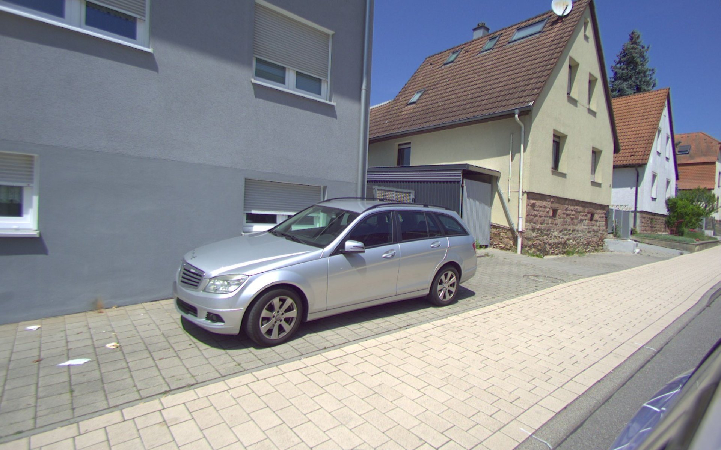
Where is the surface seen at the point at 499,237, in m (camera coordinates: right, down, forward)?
(4.85, 0.57, 12.60)

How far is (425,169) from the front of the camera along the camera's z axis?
12570 mm

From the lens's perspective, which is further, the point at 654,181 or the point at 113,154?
the point at 654,181

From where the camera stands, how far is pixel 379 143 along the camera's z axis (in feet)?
56.4

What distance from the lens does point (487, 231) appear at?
41.1ft

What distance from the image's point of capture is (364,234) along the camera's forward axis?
6.52 m

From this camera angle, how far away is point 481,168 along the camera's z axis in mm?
11700

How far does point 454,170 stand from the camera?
11636 millimetres

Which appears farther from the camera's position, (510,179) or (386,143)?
(386,143)

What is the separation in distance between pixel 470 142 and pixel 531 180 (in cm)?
268

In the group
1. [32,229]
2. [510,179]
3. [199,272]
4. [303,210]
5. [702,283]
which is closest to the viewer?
[199,272]

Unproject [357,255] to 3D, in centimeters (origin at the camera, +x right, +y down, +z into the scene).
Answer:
(2, 39, 440)

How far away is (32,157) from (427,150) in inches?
504

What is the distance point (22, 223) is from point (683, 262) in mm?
17089

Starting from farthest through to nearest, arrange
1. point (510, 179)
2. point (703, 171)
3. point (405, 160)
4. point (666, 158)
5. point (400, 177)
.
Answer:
point (703, 171)
point (666, 158)
point (405, 160)
point (400, 177)
point (510, 179)

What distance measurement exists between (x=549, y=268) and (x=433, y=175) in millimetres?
4678

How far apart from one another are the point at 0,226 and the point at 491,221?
12.1 metres

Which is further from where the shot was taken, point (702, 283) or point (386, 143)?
point (386, 143)

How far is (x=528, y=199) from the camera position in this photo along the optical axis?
11.9 m

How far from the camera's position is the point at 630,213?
63.2 feet

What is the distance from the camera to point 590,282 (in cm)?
770

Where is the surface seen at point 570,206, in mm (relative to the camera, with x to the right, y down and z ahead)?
(8002, -515, 13896)

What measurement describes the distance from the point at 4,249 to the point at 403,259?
4517 mm
